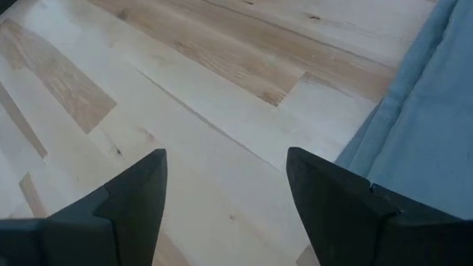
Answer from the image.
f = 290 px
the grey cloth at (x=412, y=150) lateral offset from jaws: 5 in to the right
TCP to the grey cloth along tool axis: 3 in
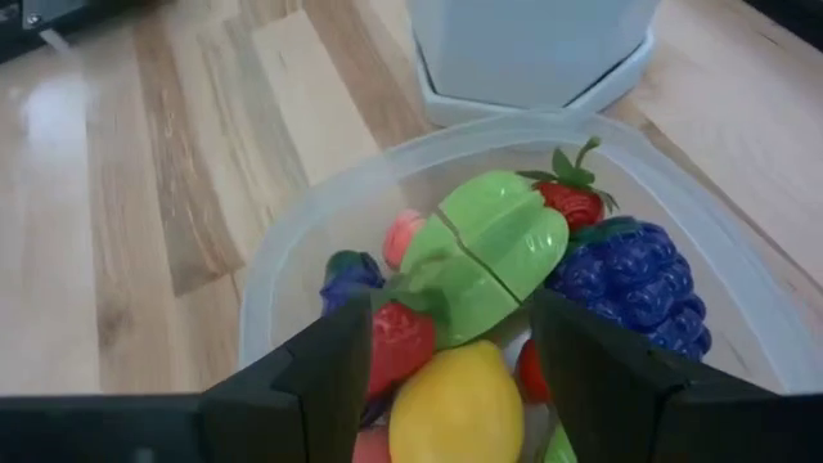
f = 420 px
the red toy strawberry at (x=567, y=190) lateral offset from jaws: 2 in to the right
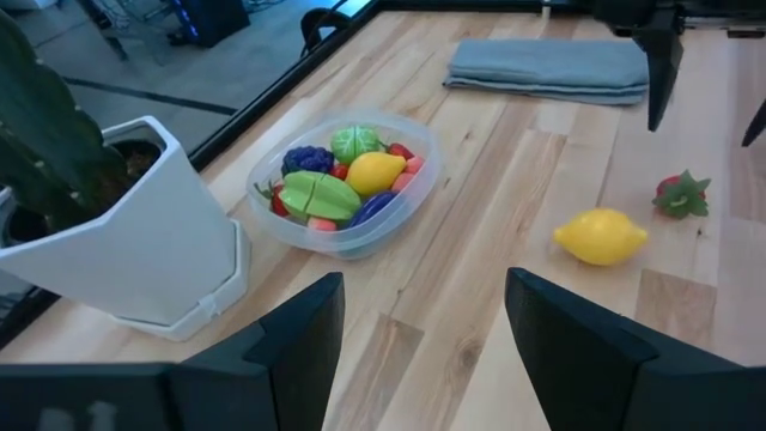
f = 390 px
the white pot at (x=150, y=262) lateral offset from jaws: 7 in to the left
